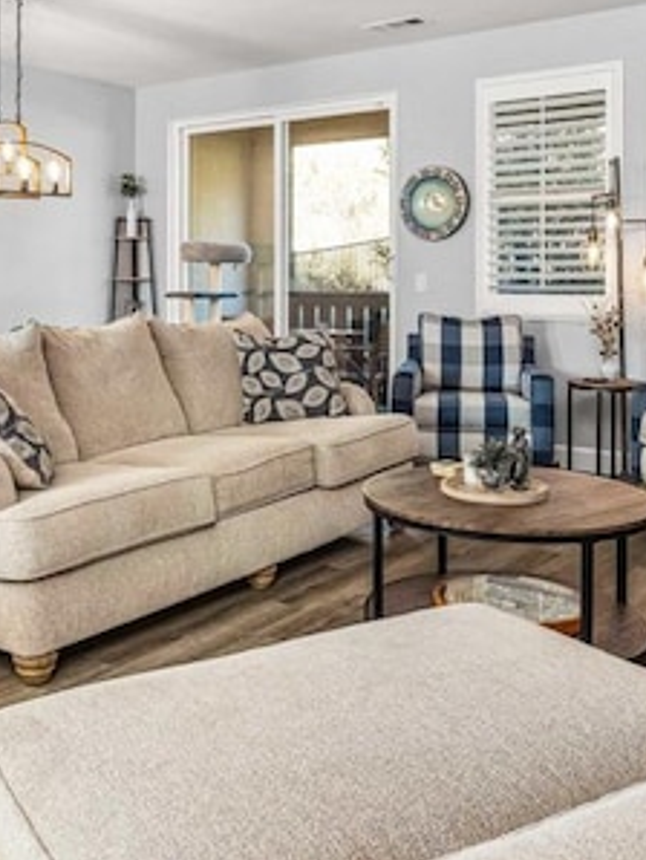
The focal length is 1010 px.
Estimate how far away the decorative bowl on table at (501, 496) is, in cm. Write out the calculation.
Edges: (437, 484), (547, 496)
Physical span: about 32.0 cm
Span in pixels = sqrt((547 - 437)^2 + (496 - 484)^2) = 111 px
Depth = focal length * physical span / span in pixels = 1010 * 32.0 / 111 = 291.2 cm
